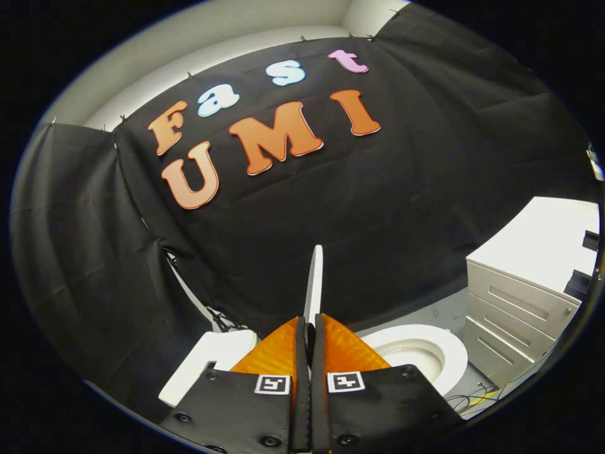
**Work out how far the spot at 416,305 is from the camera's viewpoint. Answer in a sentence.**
The picture puts the spot at 416,305 at a depth of 1105 mm.

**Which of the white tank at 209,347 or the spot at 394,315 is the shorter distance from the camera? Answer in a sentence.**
When the white tank at 209,347 and the spot at 394,315 are compared by distance to the camera, the closer is the white tank at 209,347.

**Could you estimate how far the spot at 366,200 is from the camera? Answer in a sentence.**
The spot at 366,200 appears at a camera distance of 985 mm.

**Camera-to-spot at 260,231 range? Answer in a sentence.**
In this image, the depth of the spot at 260,231 is roughly 1072 mm.

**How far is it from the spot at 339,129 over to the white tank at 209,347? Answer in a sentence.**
In the real scene, the spot at 339,129 and the white tank at 209,347 are separated by 1159 mm, point to point.

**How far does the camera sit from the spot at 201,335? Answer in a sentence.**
Relative to the camera, the spot at 201,335 sits at a depth of 1045 mm.

